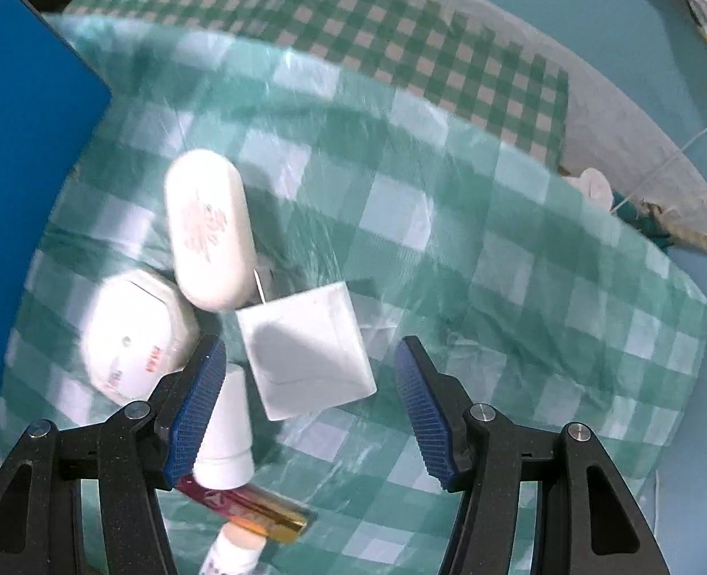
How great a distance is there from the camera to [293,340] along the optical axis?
0.459 ft

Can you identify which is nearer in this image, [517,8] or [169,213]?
[169,213]

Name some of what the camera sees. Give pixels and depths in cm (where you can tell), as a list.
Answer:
- white bottle (228, 428): 13.6 cm
- small bottle (233, 562)
- white square box (307, 351): 14.0 cm
- white oval case (207, 237): 13.7 cm
- white octagonal case (136, 336): 13.8 cm

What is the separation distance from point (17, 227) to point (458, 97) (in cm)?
62.6

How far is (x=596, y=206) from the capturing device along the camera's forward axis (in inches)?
7.16

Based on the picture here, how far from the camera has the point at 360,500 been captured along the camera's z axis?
0.556ft

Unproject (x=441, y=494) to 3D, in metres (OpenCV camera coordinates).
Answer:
(0.054, 0.119, 0.174)

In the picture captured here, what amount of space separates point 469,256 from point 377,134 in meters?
0.079

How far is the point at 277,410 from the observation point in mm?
140

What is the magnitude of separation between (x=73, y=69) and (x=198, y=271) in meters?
0.133

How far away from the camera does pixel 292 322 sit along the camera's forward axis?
5.51 inches

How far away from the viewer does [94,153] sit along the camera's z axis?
0.505ft

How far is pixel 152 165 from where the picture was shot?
0.520ft

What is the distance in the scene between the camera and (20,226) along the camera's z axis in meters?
0.128

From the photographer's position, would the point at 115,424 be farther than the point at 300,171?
No

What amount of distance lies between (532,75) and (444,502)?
69.9 cm

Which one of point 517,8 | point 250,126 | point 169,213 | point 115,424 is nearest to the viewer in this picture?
point 115,424

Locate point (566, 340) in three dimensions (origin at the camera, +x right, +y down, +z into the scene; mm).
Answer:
(127, 34, 180)
